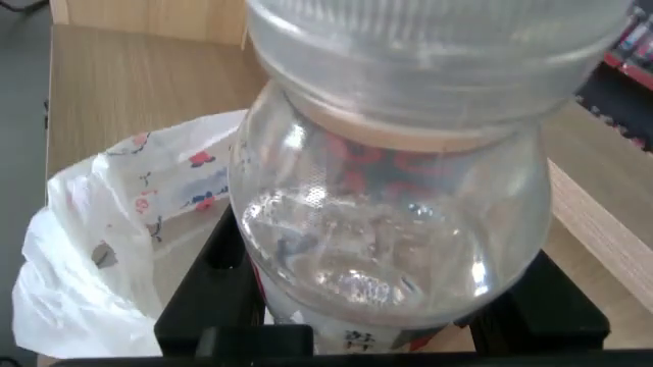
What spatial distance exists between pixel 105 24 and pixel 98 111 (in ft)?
0.83

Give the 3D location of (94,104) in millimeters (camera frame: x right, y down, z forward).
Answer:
(-313, -105, 447)

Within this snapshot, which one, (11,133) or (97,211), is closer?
(97,211)

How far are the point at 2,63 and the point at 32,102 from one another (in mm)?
285

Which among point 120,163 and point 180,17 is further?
point 180,17

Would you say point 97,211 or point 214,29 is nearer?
point 97,211

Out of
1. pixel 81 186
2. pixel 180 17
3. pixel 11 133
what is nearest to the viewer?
pixel 81 186

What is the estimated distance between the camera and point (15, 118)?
1.17m

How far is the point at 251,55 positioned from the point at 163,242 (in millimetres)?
445

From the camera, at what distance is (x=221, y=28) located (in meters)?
0.66

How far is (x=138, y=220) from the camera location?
0.30m

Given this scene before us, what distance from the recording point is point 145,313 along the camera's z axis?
23.6 centimetres

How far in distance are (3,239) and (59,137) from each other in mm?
771

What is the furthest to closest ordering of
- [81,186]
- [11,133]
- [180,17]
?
[11,133], [180,17], [81,186]

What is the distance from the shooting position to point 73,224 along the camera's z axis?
0.810 feet

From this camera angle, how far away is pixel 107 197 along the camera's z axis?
279 mm

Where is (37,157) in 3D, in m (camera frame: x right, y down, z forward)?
(-0.954, -0.078, 1.087)

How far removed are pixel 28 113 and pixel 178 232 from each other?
1259mm

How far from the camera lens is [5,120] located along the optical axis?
1153mm

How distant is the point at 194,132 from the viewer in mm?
365

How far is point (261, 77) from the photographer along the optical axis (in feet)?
2.06

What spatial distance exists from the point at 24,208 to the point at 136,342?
103.7 centimetres

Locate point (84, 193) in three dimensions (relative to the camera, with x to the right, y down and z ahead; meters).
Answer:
(-0.193, 0.010, 0.263)
